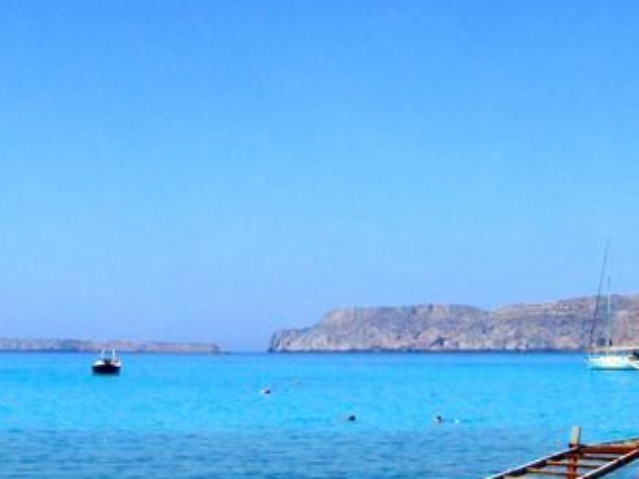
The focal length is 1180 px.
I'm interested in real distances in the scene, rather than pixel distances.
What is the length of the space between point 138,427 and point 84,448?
15131mm

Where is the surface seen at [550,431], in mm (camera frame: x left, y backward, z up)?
(-13335, -67183, -11111)

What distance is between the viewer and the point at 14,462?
50557mm

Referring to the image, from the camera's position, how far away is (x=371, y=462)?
49406 mm

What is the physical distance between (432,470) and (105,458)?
48.2ft

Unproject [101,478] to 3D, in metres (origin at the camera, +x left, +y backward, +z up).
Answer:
(8.02, -43.90, -8.84)

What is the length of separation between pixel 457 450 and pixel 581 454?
20.7m

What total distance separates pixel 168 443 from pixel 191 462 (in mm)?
10396

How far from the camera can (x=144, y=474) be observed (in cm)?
4546

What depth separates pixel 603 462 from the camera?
3538 cm

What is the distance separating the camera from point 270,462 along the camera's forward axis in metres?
49.7

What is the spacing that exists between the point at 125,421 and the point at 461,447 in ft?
91.9

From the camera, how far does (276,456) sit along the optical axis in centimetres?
5220

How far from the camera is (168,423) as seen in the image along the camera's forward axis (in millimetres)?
75276

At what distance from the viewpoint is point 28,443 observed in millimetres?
60547

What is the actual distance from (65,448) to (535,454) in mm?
22191

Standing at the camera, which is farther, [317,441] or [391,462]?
[317,441]

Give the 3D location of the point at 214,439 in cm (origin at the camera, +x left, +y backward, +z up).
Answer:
(548, -6200, -1050)

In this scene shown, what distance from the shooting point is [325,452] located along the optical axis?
54.0 metres
